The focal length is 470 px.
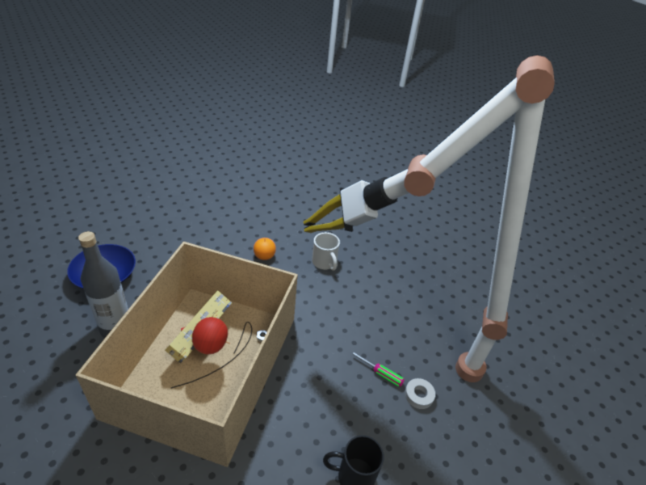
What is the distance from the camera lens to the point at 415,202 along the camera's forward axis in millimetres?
1672

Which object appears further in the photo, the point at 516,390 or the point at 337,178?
the point at 337,178

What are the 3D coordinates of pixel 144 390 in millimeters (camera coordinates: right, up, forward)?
(-397, -329, 1050)

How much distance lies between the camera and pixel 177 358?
1.065 m

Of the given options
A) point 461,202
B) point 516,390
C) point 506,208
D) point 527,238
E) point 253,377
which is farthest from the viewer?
point 461,202

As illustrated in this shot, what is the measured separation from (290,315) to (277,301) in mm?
56

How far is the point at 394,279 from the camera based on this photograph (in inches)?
54.41

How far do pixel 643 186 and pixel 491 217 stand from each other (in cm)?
75.3

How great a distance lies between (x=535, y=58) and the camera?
0.706 meters

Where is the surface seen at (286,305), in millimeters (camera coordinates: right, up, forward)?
(-85, -146, 1092)

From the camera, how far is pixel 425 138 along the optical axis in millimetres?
2018

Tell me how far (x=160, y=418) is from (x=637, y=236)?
162.9 cm

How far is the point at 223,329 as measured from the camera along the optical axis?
1043 millimetres

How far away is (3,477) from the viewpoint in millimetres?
898

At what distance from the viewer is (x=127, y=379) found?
42.00 inches

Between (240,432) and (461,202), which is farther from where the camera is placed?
(461,202)

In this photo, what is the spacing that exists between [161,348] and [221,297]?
186 mm
